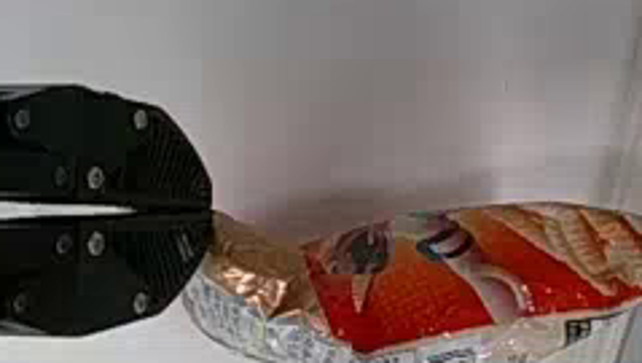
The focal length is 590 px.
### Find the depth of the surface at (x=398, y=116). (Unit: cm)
29.9 cm or so.

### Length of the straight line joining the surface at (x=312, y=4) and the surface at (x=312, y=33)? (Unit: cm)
My estimate is 1.3 cm.

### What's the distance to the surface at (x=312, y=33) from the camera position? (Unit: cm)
That's 27.1 cm.

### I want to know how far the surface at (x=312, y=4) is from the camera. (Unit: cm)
It's 26.4 cm away.

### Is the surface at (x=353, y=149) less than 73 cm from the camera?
Yes.

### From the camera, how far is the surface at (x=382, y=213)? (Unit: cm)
Looks like 33.2 cm.

